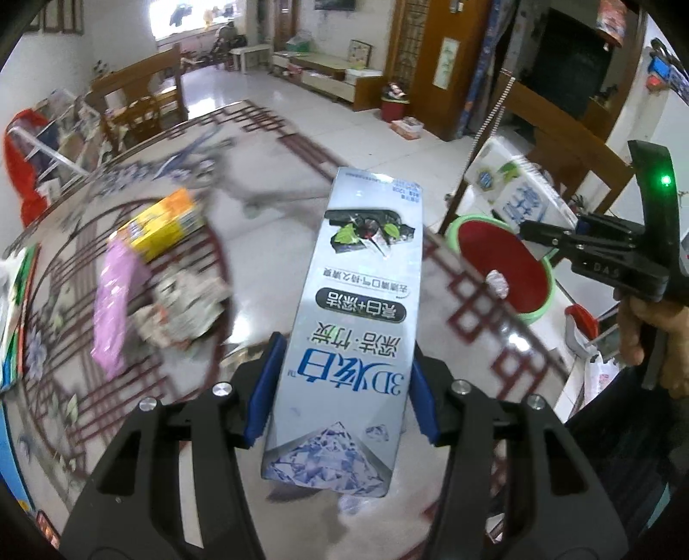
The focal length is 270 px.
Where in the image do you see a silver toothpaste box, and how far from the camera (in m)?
[358,310], 0.100 m

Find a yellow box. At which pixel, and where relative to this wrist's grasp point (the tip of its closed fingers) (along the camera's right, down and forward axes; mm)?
(166, 224), offset (-213, -91, 135)

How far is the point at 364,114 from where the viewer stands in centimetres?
222.8

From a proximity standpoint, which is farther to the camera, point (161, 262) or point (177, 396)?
point (161, 262)

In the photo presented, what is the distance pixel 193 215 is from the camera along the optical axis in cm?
28.7

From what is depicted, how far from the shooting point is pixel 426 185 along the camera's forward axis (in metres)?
1.64

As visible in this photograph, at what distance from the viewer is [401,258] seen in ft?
0.36

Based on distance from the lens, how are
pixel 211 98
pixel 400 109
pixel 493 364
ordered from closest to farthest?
1. pixel 493 364
2. pixel 400 109
3. pixel 211 98

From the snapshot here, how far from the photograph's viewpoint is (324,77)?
88.15 inches

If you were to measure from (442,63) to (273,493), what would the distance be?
8.418 feet

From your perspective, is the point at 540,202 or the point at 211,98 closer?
the point at 540,202

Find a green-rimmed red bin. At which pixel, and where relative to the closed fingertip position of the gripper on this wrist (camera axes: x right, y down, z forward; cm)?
(504,269), offset (37.7, -3.7, 40.8)

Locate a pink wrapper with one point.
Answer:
[114,302]

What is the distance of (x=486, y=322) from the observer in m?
0.27

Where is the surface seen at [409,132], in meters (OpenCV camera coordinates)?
(0.553, -1.147, 1.939)

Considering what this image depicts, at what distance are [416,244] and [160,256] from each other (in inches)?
12.41

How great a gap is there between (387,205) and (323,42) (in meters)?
3.60

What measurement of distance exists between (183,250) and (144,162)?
12.39 inches

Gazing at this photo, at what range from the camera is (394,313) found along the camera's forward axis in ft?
0.33

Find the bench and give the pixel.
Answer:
[242,51]

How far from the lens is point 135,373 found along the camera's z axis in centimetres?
19.9

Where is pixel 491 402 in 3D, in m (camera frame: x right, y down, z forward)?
(0.045, 0.040, 0.065)
